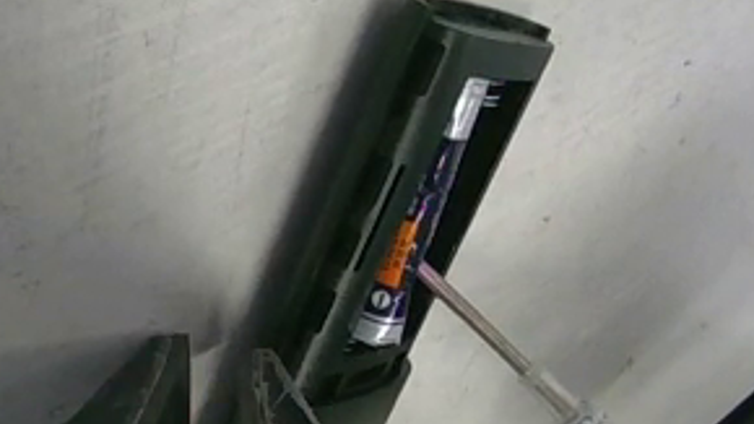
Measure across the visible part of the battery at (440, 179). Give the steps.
Actual size ≈ 4.4 cm
Edges: (372, 344), (483, 78)
Size in pixels = sqrt((483 - 372)^2 + (344 - 78)^2) = 288 px
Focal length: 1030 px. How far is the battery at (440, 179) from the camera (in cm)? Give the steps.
Depth = focal length * actual size / size in pixels = 1030 * 4.4 / 288 = 15.7 cm
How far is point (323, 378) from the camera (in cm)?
15.8
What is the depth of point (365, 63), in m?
0.145
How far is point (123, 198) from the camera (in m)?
0.129
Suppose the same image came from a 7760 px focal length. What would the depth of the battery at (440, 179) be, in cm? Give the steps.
Depth = focal length * actual size / size in pixels = 7760 * 4.4 / 288 = 118.6 cm
